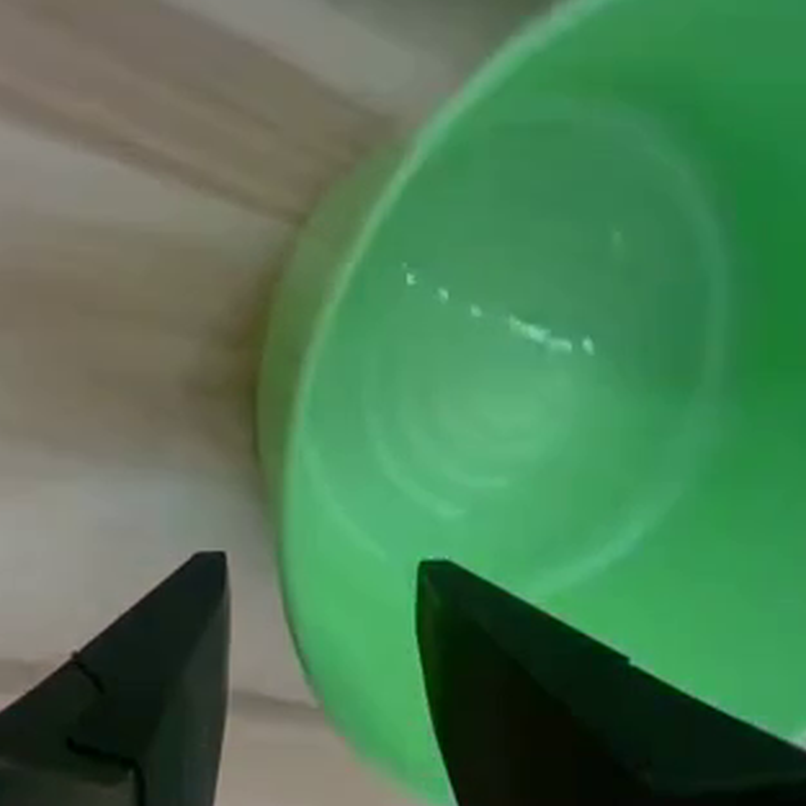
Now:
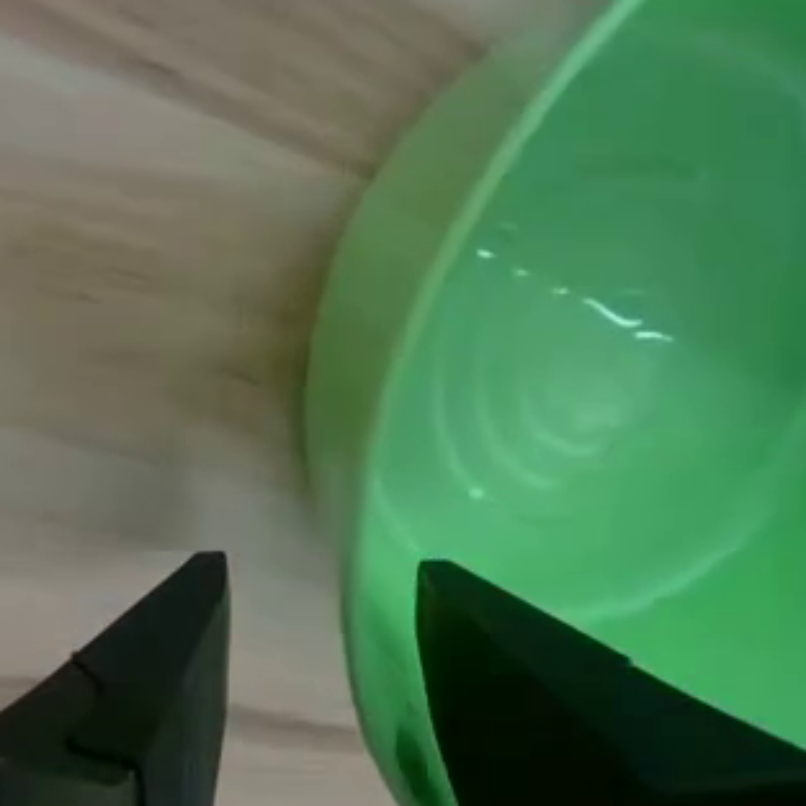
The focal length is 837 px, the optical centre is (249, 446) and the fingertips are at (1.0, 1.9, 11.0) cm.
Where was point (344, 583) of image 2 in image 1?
[281, 569]
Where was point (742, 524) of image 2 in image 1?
[643, 515]
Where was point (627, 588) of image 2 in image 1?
[549, 571]
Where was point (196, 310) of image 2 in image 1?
[161, 338]
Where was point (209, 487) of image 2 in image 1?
[180, 489]
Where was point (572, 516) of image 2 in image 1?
[497, 509]
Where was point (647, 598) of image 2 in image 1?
[568, 580]
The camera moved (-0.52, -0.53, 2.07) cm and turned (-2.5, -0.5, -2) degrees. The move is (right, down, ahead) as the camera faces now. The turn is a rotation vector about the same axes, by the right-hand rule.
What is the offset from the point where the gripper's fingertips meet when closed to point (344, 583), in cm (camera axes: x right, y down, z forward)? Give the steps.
Same point in image 1: (281, 569)
Lens distortion: small
Corrected for the turn = (281, 569) rotated by (2.5, 0.5, 2) degrees = (284, 533)
Disparity in x = 284 − 344 = -60 px
Pixels from centre = 284 − 249 = 35 px
Depth = (focal length × move right − pixels from centre × move ahead) / disparity = (837 × (-0.52) − 35 × 2.07) / (-60) = (-435.24 − 72.45) / (-60) = -507.69 / (-60) = 8.5 cm
Right of the camera = (x − centre x) × depth / focal length = (344 − 249) × 8.5 / 837 = 1.0 cm
Down from the camera = (y − centre y) × depth / focal length = (583 − 446) × 8.5 / 837 = 1.4 cm
From the fingertips = (right, down, depth) − fingertips = (1.0, 1.4, 8.5) − (1.0, 1.9, 11.0) = (0.0, -0.5, -2.5) cm
Between the fingers? maybe
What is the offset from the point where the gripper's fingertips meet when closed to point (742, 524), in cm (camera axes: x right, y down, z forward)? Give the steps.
Same point in image 1: (643, 515)
Lens distortion: small
Corrected for the turn = (643, 515) rotated by (2.5, 0.5, 2) degrees = (649, 492)
Disparity in x = 649 − 742 = -93 px
Pixels from centre = 649 − 249 = 400 px
Depth = (focal length × move right − pixels from centre × move ahead) / disparity = (837 × (-0.52) − 400 × 2.07) / (-93) = (-435.24 − 828) / (-93) = -1263.24 / (-93) = 13.6 cm
Right of the camera = (x − centre x) × depth / focal length = (742 − 249) × 13.6 / 837 = 8.0 cm
Down from the camera = (y − centre y) × depth / focal length = (524 − 446) × 13.6 / 837 = 1.3 cm
From the fingertips = (right, down, depth) − fingertips = (8.0, 1.3, 13.6) − (1.0, 1.9, 11.0) = (7.0, -0.6, 2.6) cm
Between the fingers? no
